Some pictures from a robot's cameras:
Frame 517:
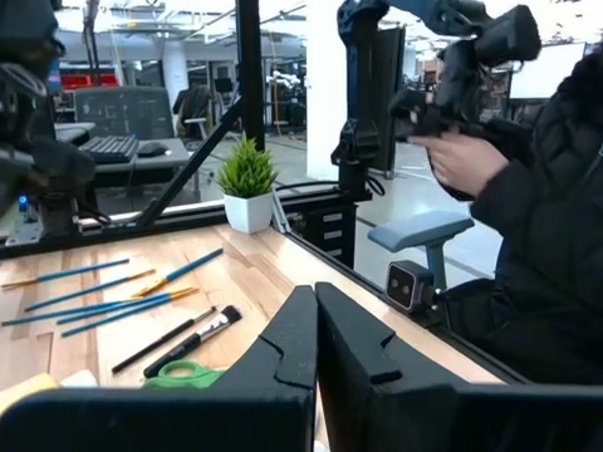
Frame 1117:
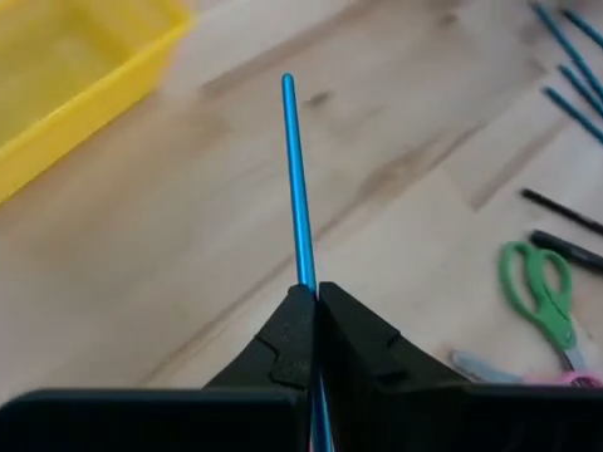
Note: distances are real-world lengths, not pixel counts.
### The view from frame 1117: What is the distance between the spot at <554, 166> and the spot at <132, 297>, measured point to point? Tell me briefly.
They're about 324 millimetres apart.

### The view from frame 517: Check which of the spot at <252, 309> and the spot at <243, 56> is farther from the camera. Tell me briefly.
That's the spot at <243, 56>.

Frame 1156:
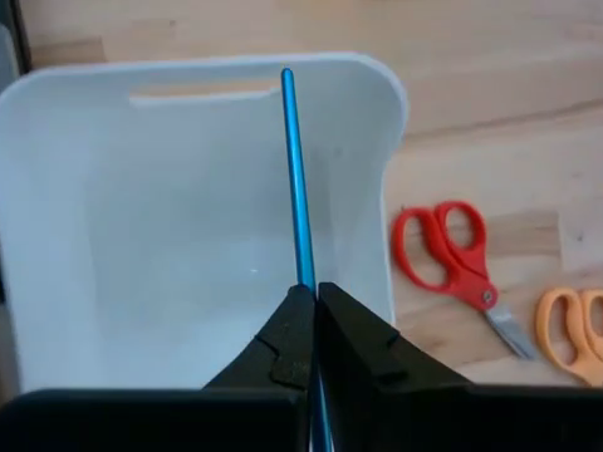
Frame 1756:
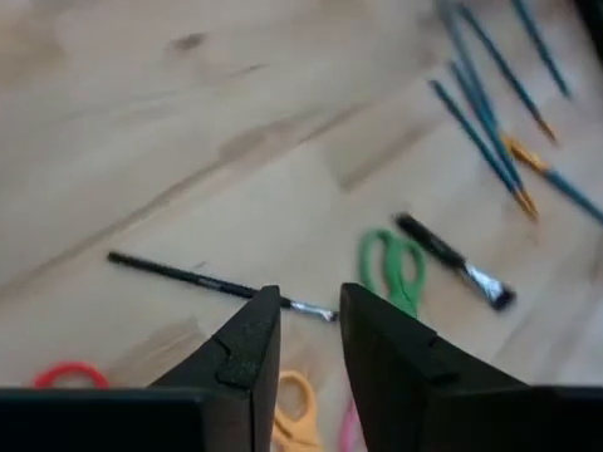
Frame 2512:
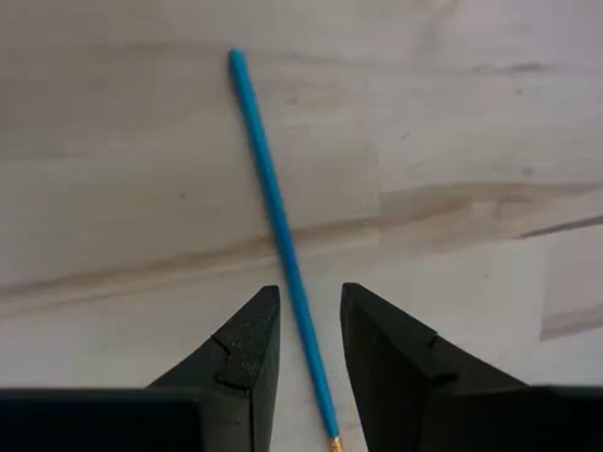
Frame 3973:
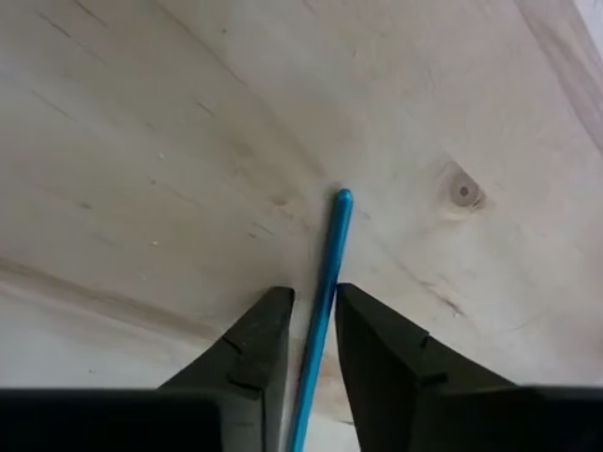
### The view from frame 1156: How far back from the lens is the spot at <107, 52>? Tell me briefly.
Depth: 195 millimetres.

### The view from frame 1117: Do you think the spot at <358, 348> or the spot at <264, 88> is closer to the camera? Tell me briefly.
The spot at <358, 348>, it seems.

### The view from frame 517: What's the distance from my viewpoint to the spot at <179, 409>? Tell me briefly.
34 millimetres from the camera.

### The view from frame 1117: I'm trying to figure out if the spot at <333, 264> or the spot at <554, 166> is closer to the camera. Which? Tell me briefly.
It looks like the spot at <333, 264> is nearer.

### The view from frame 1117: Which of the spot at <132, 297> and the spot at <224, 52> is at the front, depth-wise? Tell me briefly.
Closer: the spot at <132, 297>

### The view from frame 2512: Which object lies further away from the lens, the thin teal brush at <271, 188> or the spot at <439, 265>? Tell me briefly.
The spot at <439, 265> is the more distant one.

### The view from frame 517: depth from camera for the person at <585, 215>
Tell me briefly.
Roughly 448 millimetres.

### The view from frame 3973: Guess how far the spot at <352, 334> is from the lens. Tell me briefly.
I'd estimate 89 millimetres.

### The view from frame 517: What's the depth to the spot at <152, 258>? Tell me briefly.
Looks like 626 millimetres.

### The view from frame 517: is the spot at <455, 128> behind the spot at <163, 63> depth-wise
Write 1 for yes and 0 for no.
0

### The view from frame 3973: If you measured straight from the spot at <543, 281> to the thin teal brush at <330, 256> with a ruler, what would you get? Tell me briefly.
86 millimetres

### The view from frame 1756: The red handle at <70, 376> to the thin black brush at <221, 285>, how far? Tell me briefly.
Estimated: 83 millimetres.

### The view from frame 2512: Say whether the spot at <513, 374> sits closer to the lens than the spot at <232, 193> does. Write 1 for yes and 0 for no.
0

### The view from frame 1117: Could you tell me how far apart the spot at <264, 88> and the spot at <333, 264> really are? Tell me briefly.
Just about 122 millimetres.

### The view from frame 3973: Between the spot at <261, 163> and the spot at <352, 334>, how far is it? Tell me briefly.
Around 42 millimetres, point to point.

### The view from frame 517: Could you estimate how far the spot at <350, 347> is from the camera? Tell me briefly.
The spot at <350, 347> sits about 71 millimetres away.

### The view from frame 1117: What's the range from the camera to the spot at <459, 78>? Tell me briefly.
I'd estimate 324 millimetres.

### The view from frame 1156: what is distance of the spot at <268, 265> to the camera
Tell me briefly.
220 millimetres or so.

